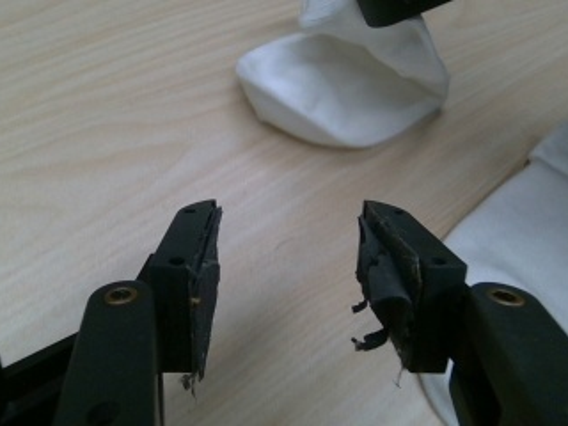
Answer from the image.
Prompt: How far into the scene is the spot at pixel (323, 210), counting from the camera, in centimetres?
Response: That's 16 centimetres.

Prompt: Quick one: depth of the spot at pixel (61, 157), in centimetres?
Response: It's about 15 centimetres away.

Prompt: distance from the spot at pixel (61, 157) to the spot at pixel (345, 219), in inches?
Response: Just about 5 inches.

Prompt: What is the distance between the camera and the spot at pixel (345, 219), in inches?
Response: Somewhere near 6 inches.

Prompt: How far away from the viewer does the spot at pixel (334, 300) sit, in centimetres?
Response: Somewhere near 14 centimetres.

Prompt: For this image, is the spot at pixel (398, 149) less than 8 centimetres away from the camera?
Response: Nope

